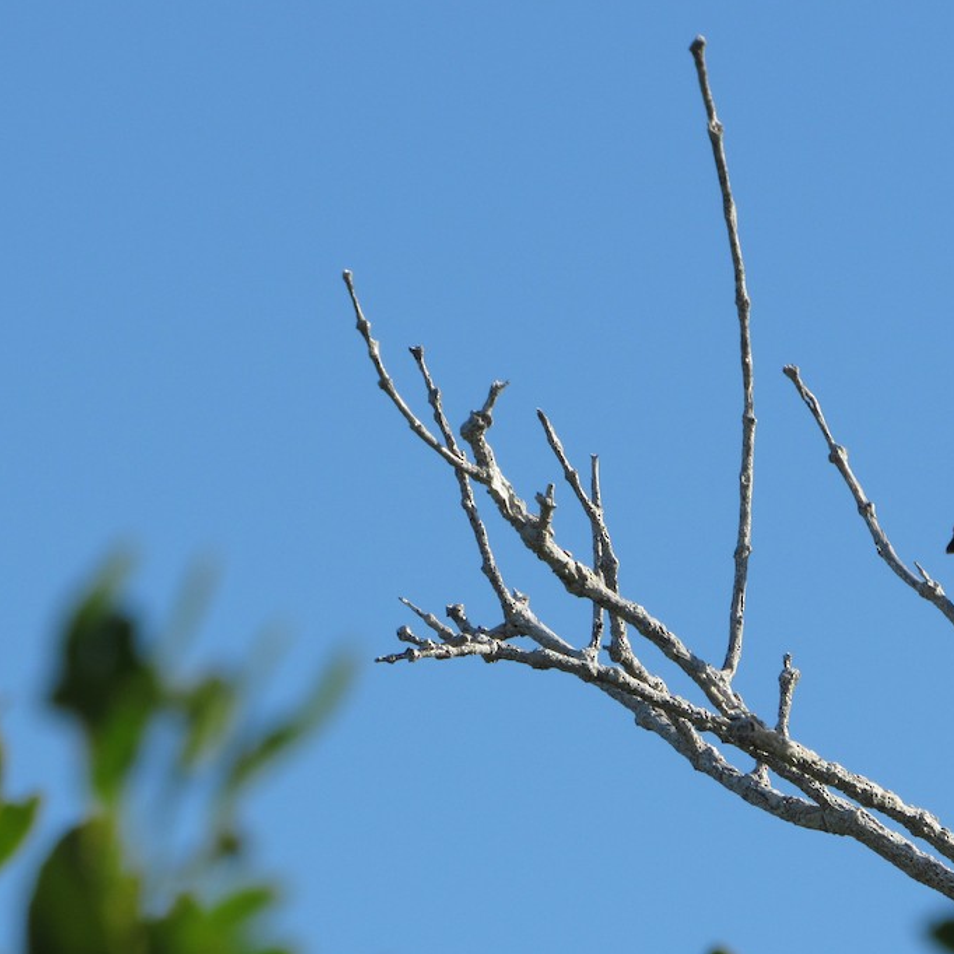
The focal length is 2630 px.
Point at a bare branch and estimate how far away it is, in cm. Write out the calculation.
Location: (747, 372)
Opposite edges: (701, 39), (737, 669)
Apparent size = √((737 - 701)² + (669 - 39)²) = 631 px
True size ≈ 19.2 cm
Depth = focal length × true size / apparent size = 2630 × 19.2 / 631 = 80.0 cm
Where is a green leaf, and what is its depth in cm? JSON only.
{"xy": [87, 942], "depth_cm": 43.4}
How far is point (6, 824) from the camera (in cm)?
46.5
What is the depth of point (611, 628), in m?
0.82
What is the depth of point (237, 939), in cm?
43.6
